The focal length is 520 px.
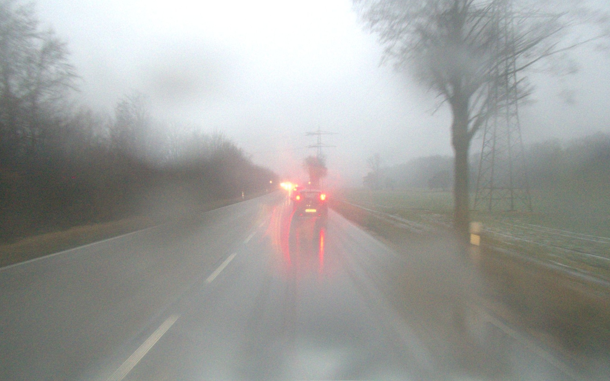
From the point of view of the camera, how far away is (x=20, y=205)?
1995cm

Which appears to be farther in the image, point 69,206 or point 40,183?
point 69,206

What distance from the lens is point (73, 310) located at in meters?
6.55

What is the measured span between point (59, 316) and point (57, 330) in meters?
0.63

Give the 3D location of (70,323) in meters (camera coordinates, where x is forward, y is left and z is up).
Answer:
(5.96, 2.65, -1.43)

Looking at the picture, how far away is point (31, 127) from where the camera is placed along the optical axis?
68.2 ft

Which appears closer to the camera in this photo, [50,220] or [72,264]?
[72,264]

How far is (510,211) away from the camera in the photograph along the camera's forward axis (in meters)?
9.58

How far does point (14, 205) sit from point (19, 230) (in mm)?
1020

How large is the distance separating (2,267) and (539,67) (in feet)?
56.2

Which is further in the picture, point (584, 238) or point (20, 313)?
point (584, 238)

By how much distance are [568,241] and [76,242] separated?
85.4ft

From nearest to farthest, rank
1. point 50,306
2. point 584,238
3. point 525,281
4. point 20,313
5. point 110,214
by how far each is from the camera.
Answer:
point 20,313 → point 50,306 → point 525,281 → point 110,214 → point 584,238

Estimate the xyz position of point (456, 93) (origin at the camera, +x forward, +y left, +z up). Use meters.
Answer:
(17.11, -4.97, 3.04)

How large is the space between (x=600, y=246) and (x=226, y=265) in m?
23.5

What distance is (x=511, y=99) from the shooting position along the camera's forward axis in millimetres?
16712

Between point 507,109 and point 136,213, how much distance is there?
74.6 feet

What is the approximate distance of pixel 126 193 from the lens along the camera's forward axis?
98.8 feet

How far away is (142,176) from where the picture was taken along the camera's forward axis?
117ft

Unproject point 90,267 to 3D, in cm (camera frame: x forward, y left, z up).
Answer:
(977, 397, -137)

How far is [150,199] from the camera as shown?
1367 inches

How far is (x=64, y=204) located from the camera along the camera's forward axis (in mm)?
23929

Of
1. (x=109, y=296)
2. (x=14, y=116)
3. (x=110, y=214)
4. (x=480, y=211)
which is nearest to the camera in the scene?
(x=109, y=296)
